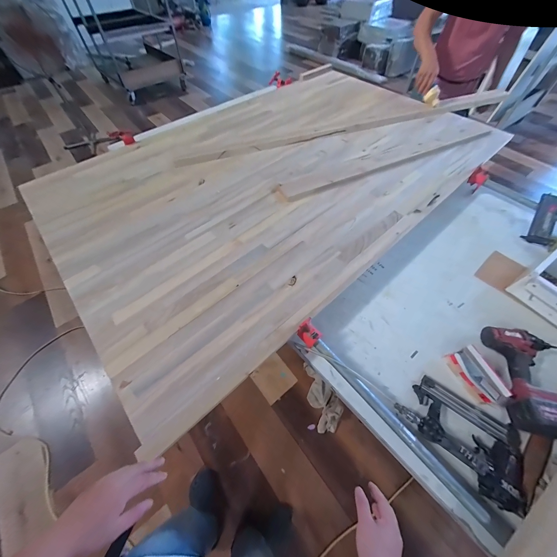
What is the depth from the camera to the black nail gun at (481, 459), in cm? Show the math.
Opposite edges: (413, 388), (524, 495)
Real span across the line of sight ≈ 36.3 cm
Span in the image = √((524 − 413)² + (495 − 388)²) = 154 px
Focal length ≈ 240 px
Depth = focal length × real span ÷ span in the image = 240 × 36.3 ÷ 154 = 56.6 cm
